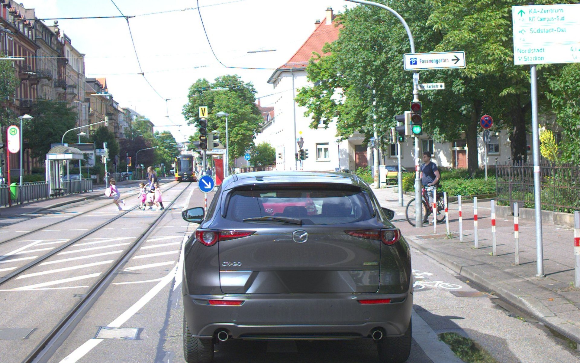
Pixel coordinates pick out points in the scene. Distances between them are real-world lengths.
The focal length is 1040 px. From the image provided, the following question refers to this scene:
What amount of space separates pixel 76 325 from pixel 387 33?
36027 millimetres

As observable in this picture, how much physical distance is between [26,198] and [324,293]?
38727 mm

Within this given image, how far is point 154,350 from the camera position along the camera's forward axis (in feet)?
29.4

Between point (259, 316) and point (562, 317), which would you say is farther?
point (562, 317)

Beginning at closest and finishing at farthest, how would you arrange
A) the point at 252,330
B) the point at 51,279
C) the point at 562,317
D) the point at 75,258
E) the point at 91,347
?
the point at 252,330 < the point at 91,347 < the point at 562,317 < the point at 51,279 < the point at 75,258

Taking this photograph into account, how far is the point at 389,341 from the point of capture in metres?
7.82

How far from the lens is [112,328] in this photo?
32.6 feet

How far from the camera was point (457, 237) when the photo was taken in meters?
20.6

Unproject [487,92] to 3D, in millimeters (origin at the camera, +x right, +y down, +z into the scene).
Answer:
(8356, -3558, 43330)

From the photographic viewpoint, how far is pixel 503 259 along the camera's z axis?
1628 centimetres

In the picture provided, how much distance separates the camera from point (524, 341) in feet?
31.4

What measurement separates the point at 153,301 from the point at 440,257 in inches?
291

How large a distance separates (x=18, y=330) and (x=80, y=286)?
3715mm

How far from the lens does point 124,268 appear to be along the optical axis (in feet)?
52.2

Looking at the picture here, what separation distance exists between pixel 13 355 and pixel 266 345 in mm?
2350

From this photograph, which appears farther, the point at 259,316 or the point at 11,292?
the point at 11,292

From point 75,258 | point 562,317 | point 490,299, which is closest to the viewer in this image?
point 562,317

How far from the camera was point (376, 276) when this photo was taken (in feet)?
24.4

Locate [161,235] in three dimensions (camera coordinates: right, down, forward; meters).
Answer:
(-2.86, 1.30, 23.45)

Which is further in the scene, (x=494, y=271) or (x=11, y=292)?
(x=494, y=271)

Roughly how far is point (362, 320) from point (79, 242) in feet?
49.9

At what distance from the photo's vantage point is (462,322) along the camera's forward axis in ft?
35.2

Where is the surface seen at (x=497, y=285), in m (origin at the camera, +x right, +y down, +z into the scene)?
(2.73, 1.39, 13.52)
